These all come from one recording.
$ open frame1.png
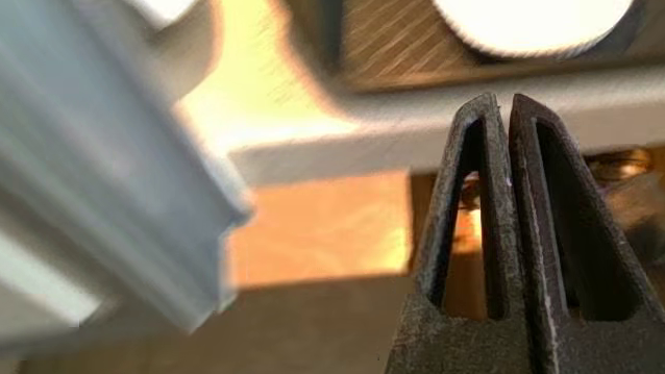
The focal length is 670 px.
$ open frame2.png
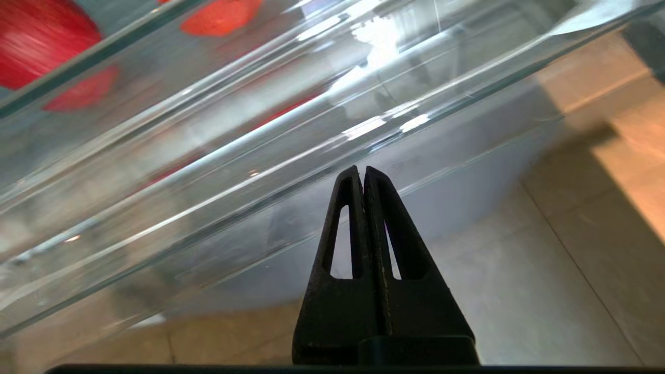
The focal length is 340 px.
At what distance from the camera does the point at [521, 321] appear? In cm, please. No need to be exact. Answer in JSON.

{"result_cm": 85}

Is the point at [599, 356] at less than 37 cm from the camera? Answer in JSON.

{"result": false}

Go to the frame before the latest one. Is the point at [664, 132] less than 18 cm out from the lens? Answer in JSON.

{"result": false}

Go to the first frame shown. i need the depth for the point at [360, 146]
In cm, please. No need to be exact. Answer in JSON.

{"result_cm": 35}

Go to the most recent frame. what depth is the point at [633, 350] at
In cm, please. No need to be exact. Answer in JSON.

{"result_cm": 77}

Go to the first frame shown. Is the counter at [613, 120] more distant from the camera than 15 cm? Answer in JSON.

{"result": true}

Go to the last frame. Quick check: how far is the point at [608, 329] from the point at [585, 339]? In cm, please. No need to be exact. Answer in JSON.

{"result_cm": 6}

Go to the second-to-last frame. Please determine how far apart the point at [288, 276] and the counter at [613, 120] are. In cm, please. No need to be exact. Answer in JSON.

{"result_cm": 96}

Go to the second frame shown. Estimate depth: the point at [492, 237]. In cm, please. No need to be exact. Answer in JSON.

{"result_cm": 92}

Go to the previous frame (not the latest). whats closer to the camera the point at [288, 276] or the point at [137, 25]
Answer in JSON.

{"result": "point at [137, 25]"}

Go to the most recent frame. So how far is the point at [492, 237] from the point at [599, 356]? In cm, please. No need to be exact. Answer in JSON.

{"result_cm": 36}

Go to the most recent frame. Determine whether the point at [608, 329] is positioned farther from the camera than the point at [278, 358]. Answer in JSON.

{"result": false}

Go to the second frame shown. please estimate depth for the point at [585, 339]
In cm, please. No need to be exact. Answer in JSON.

{"result_cm": 80}

